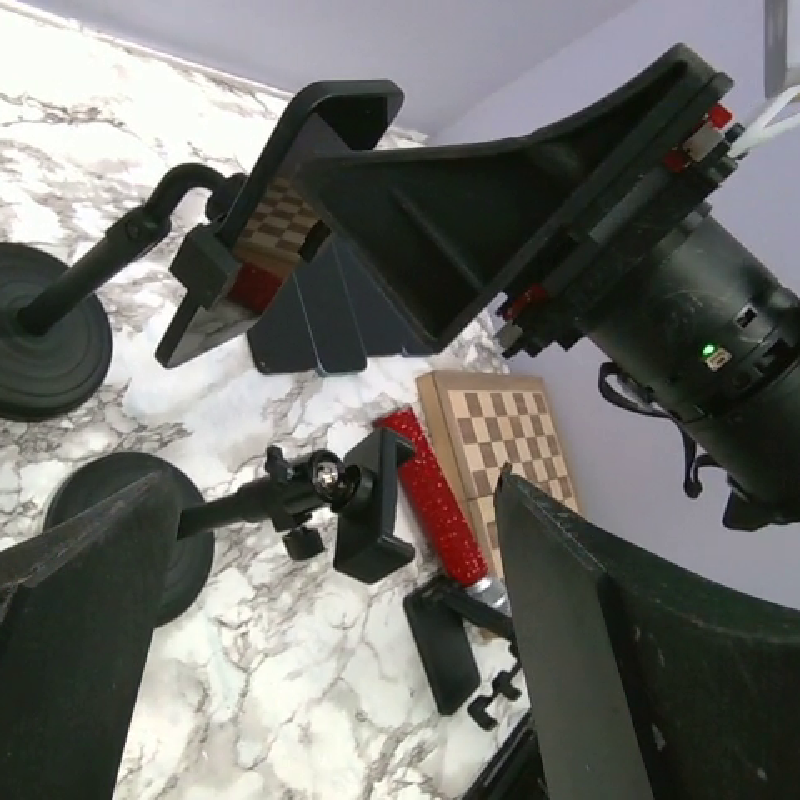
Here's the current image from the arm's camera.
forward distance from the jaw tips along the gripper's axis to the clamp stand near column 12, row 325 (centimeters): 20.0
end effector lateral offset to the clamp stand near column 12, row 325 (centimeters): 19.9 left
